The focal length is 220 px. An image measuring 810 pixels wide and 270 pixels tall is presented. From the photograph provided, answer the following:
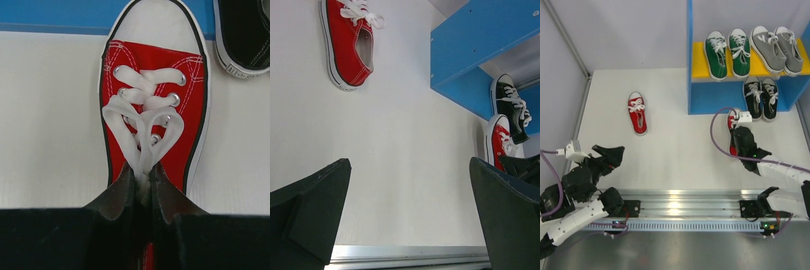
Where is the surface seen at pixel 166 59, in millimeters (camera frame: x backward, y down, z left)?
(-153, -53, -22)

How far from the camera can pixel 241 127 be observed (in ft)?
0.763

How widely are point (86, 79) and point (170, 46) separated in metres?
0.113

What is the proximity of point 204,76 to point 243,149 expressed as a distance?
0.114 meters

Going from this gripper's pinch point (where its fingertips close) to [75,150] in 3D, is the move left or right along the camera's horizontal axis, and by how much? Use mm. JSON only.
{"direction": "left", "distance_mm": 65}

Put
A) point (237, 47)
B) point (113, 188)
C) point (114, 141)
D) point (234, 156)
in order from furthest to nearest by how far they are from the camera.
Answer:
1. point (234, 156)
2. point (237, 47)
3. point (114, 141)
4. point (113, 188)

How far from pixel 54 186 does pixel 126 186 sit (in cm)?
13.5

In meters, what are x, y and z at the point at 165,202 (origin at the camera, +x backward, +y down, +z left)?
(-0.082, 0.025, -0.011)

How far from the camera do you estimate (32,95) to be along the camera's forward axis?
0.232 m

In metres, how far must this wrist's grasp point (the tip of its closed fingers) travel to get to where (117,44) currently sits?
0.087

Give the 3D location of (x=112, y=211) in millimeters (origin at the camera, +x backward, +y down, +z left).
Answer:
(-72, 25, 7)

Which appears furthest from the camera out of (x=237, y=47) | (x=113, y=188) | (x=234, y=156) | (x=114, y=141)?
(x=234, y=156)

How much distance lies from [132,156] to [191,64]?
0.079 m

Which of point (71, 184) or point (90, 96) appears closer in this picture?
point (71, 184)

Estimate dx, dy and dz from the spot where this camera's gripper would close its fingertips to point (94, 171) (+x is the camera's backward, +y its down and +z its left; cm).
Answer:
(-6.7, 1.4, 4.6)

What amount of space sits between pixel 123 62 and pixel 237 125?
149mm

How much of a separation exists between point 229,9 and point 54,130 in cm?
20.0

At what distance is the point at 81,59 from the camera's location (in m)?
0.244

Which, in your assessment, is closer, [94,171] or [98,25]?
[94,171]

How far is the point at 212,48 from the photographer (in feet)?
0.836

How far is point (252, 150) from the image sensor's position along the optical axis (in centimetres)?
22.7

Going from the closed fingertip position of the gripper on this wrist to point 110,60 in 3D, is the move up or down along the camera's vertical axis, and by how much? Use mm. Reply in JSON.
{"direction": "up", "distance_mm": 73}

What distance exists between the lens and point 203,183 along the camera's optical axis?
0.710 ft

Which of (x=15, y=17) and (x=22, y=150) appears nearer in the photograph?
(x=22, y=150)

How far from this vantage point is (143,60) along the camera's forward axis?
15.3cm

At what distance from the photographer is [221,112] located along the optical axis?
236 millimetres

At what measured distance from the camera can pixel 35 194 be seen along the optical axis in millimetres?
208
